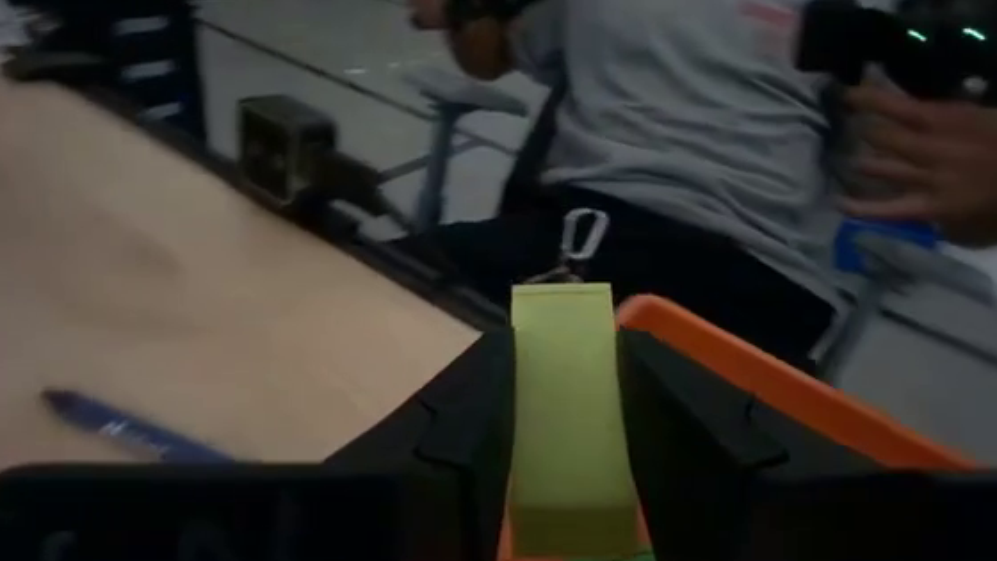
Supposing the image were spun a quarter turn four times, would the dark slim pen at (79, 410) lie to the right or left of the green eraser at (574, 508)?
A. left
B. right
A

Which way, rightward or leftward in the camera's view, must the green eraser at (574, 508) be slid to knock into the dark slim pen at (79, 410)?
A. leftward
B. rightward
A

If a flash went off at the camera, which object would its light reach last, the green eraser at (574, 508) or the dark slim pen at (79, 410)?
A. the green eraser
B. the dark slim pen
B

